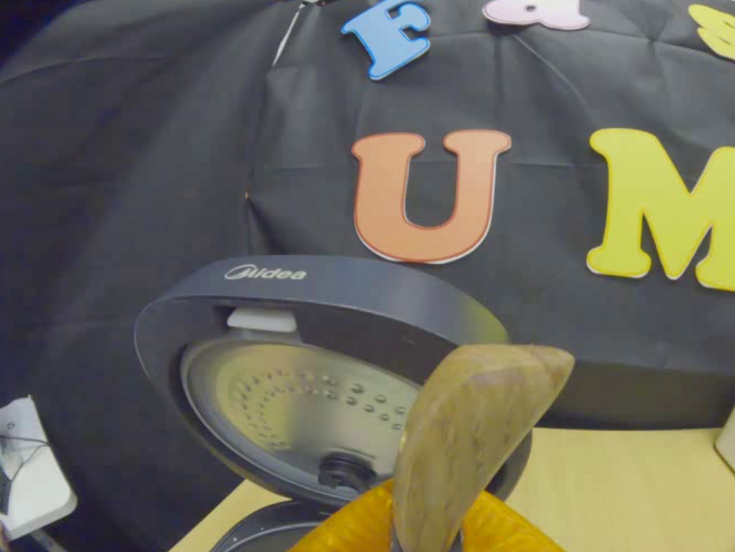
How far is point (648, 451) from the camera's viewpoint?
0.444 metres

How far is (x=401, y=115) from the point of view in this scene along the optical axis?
70.9 centimetres

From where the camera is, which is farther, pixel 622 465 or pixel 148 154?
pixel 148 154

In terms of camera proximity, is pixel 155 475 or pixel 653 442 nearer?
pixel 653 442

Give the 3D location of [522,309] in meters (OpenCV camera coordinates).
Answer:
(0.273, 0.061, 0.609)

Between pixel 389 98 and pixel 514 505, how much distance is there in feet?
2.901

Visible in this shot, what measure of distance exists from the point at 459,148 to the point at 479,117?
3.42 inches

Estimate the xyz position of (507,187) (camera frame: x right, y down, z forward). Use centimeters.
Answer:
(24.4, -19.2, 61.7)

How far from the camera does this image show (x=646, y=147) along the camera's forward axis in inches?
18.83

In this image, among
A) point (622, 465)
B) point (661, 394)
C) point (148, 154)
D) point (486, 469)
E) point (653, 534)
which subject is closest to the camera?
point (486, 469)

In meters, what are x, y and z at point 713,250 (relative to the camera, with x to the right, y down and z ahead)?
(0.580, -0.094, 0.424)

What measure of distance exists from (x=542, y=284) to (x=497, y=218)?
155 millimetres

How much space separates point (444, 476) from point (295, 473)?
0.741ft

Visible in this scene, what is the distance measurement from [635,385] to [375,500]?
64.5cm

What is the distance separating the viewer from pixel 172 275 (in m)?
0.665

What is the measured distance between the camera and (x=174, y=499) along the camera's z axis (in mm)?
700

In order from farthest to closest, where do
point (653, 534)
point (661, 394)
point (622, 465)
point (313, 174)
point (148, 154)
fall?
point (313, 174) > point (148, 154) > point (661, 394) > point (622, 465) > point (653, 534)

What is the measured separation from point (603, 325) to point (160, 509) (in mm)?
1166

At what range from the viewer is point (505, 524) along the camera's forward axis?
0.268 ft

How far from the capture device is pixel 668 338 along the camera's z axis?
1.557 ft

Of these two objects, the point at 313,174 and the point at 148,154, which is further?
the point at 313,174

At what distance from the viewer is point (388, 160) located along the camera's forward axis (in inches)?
28.17

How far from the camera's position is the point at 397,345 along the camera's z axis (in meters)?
0.114
